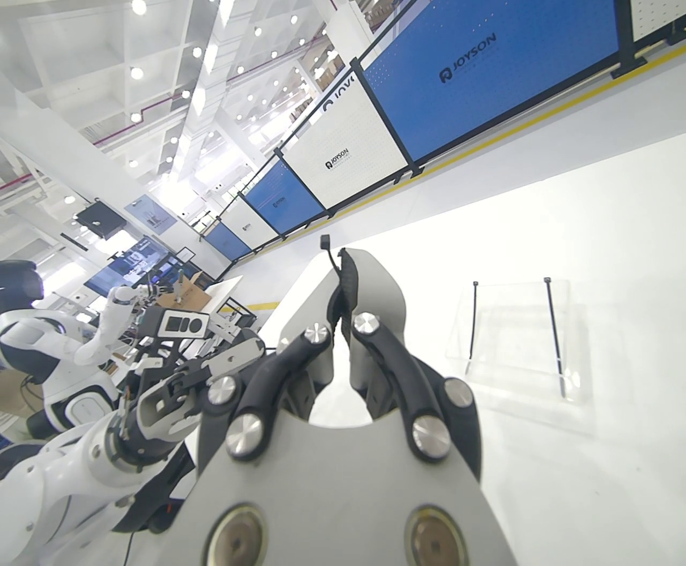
The spot at pixel (395,441) sits 0.057 meters from the camera.
A straight line from the spot at pixel (567,87) to the desk near (537,224) would be 2.083 meters long.
The distance between the camera and the desk near (537,224) comes out to 0.332 meters.
The spot at pixel (219,268) sits 4.405 meters from the camera.
The depth of the spot at pixel (605,136) is 1.283 meters.
Measured from the camera, the spot at pixel (381,429) is 0.059 meters away.
